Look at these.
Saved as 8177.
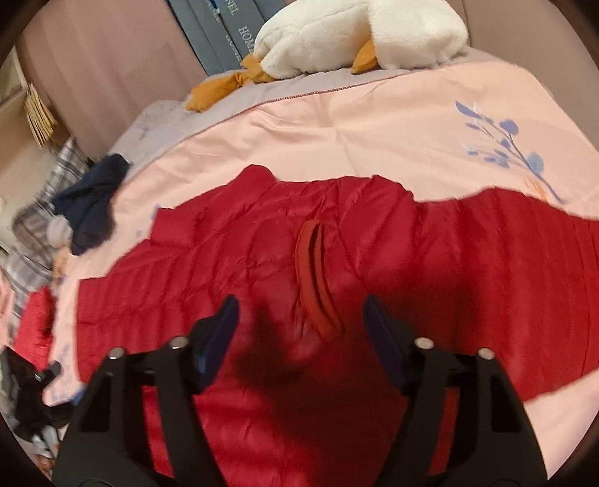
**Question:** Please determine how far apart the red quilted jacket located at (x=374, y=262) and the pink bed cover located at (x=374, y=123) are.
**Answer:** 23.3 cm.

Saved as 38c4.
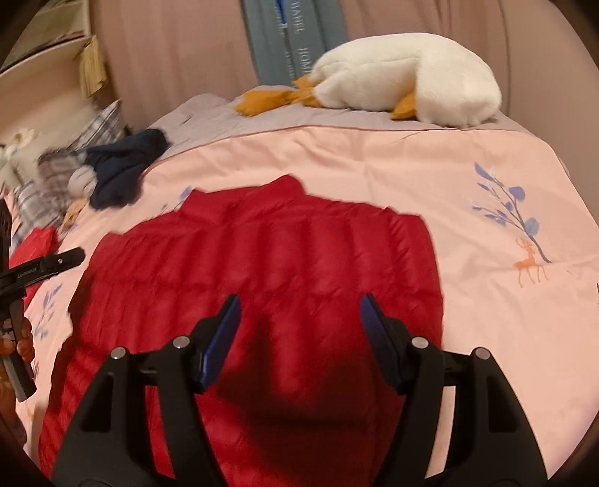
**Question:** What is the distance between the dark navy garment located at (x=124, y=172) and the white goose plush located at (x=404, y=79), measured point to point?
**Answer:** 69.6 cm.

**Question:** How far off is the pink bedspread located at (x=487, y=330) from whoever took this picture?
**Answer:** 13.7 cm.

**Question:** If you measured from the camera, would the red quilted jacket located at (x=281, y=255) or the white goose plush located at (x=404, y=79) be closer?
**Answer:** The red quilted jacket.

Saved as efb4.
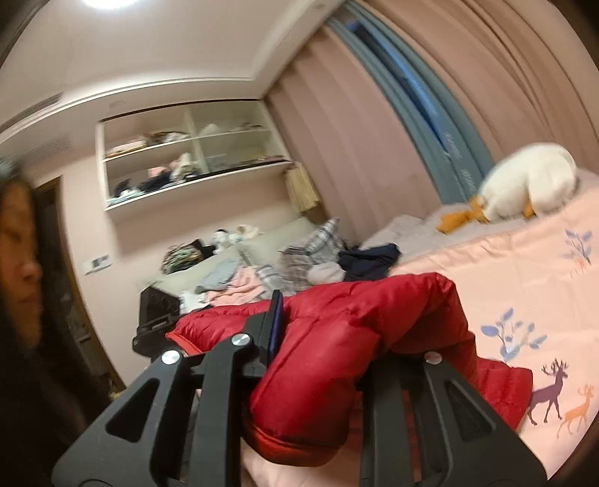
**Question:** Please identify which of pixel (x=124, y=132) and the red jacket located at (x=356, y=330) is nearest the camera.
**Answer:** The red jacket located at (x=356, y=330).

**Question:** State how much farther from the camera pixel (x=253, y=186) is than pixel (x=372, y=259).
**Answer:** 105.1 cm.

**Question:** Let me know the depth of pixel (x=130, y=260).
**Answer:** 134.5 cm.

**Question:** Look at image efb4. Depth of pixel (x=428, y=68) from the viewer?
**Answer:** 97.2 cm.

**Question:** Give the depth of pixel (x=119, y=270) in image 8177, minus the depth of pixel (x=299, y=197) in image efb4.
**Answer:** -182.5 cm.

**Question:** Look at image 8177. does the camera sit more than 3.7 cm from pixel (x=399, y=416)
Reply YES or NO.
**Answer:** YES.

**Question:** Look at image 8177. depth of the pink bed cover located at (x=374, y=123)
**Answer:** 28.6 cm.

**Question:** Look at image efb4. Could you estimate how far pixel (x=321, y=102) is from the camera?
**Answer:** 169.7 cm.

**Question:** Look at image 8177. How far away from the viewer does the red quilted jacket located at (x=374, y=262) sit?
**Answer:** 14.7 cm.

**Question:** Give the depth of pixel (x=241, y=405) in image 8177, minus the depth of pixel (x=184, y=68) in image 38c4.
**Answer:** -76.9 cm.

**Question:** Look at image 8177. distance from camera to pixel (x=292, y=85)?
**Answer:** 35.2 cm.

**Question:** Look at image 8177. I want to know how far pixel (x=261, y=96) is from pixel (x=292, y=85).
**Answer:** 6.1 cm.

